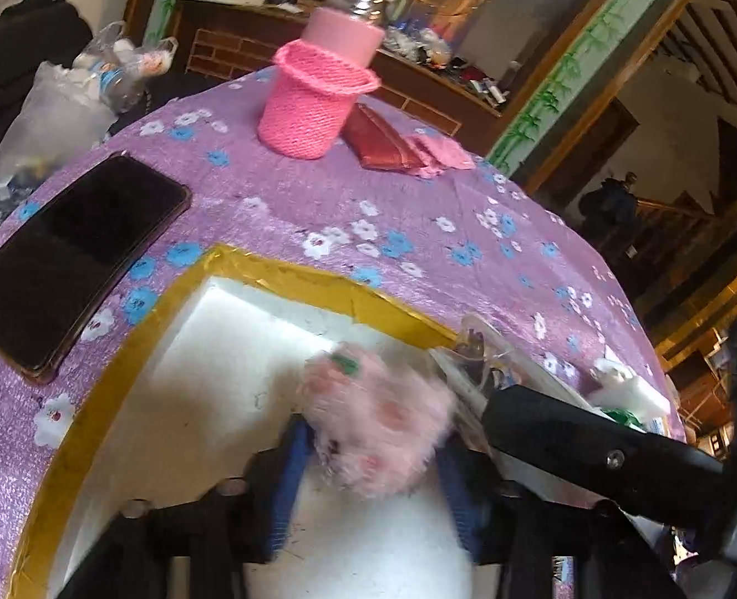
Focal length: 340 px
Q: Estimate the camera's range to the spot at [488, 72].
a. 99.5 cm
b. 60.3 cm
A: a. 99.5 cm
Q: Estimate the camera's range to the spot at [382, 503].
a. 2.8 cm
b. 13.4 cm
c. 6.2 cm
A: b. 13.4 cm
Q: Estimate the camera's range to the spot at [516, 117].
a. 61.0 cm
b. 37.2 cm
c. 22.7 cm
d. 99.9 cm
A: d. 99.9 cm
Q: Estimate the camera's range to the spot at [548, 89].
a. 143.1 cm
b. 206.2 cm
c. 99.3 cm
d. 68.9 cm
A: c. 99.3 cm
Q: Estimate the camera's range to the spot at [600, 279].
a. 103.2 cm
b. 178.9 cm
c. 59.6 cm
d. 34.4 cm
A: c. 59.6 cm
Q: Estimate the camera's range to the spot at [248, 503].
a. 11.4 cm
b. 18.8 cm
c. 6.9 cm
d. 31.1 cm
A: c. 6.9 cm
